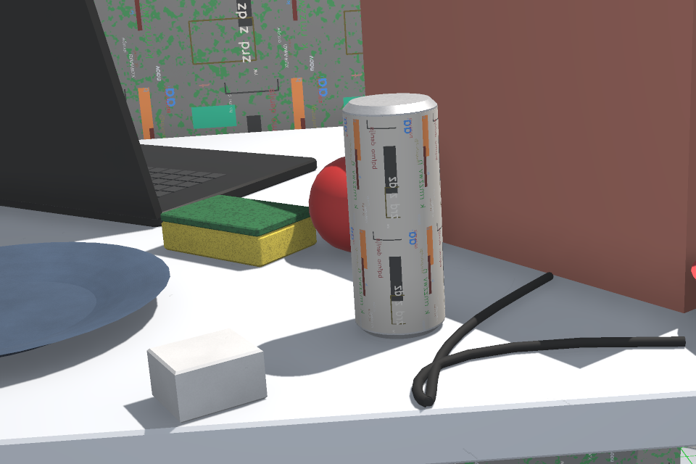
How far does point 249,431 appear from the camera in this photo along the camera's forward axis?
0.492m

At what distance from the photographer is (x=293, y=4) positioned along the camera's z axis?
123.0cm

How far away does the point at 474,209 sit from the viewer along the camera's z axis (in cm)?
72.7

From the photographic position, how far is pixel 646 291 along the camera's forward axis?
61.5cm

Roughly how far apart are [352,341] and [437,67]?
0.238 m

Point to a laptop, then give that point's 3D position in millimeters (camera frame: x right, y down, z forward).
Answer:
[93, 130], at (-208, -83, 835)

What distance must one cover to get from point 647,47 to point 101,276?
386 mm

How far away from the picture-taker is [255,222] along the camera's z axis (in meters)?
0.737

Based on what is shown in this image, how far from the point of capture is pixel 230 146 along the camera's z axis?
3.890 feet

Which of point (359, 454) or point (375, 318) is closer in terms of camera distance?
point (359, 454)

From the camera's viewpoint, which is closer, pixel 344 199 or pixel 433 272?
pixel 433 272

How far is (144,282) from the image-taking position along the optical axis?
66.7 cm

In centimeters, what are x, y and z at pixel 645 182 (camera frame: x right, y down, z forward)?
(17.4, -2.9, 59.8)

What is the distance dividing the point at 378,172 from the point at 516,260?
7.29 inches

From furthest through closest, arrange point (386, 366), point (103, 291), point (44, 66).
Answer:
1. point (44, 66)
2. point (103, 291)
3. point (386, 366)

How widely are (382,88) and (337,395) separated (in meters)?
0.332

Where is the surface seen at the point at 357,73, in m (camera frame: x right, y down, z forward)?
(0.012, -0.194, 1.255)

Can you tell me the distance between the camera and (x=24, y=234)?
0.860 m
